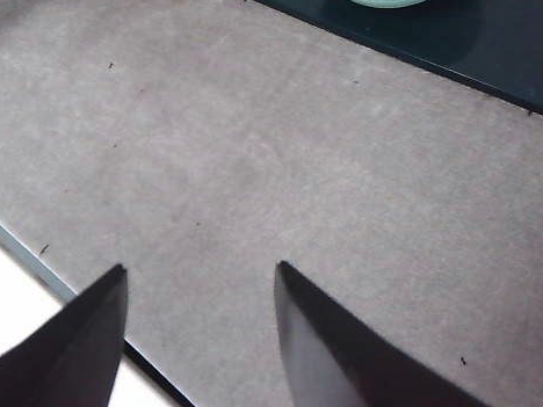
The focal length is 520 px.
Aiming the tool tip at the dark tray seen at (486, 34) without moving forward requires 0.185 metres to the right and 0.022 metres up.
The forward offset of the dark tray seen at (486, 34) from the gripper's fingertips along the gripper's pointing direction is 0.239 metres.
